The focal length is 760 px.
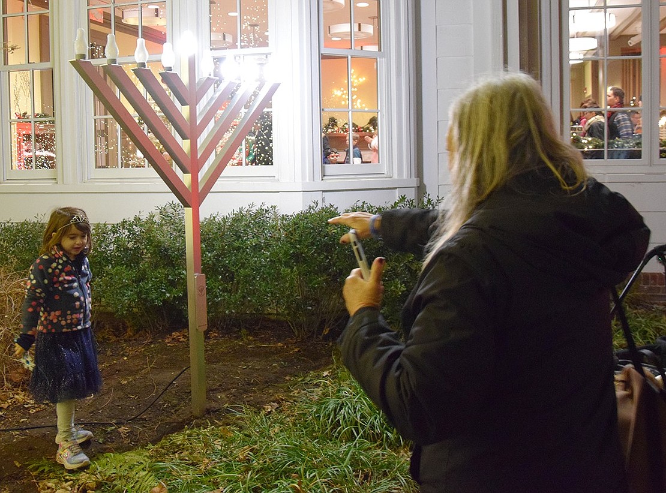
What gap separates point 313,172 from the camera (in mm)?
7812

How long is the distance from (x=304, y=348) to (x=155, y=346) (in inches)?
53.3

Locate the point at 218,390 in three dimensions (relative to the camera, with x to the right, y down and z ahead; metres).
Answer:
(-0.83, 1.04, 5.53)

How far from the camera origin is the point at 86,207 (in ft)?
28.1

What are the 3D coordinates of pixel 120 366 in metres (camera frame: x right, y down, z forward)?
(-1.74, 0.99, 6.26)

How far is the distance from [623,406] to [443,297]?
27.8 inches

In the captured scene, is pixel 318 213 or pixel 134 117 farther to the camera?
pixel 134 117

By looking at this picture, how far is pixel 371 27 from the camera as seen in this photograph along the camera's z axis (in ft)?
27.0

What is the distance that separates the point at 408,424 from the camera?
5.26ft

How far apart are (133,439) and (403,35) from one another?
5250 mm

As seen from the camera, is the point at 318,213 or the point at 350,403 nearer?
the point at 350,403

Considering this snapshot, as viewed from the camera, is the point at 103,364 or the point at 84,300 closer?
the point at 84,300

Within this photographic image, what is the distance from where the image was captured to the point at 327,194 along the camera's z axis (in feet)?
25.8

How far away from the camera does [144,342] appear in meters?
7.05

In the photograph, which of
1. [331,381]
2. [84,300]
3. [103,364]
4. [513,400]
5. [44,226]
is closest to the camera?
[513,400]

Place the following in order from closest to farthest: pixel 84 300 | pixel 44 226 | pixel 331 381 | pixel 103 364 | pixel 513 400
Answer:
pixel 513 400, pixel 84 300, pixel 331 381, pixel 103 364, pixel 44 226

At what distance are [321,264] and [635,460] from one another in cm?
474

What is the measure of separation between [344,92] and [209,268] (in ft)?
8.39

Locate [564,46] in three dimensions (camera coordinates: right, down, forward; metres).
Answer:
(2.58, -2.23, 8.52)

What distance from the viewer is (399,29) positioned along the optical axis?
8109 mm

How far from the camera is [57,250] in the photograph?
14.1 ft

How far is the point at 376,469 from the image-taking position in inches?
157

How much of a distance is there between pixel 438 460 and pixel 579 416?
0.33 metres
